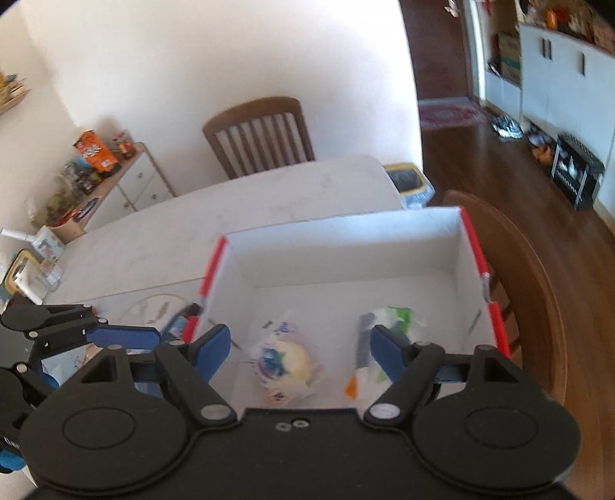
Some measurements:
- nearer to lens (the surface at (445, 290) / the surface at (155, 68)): surface at (445, 290)
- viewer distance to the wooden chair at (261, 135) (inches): 45.9
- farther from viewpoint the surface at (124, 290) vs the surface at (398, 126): surface at (398, 126)
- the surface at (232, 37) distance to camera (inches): 33.7
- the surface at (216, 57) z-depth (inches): 36.1
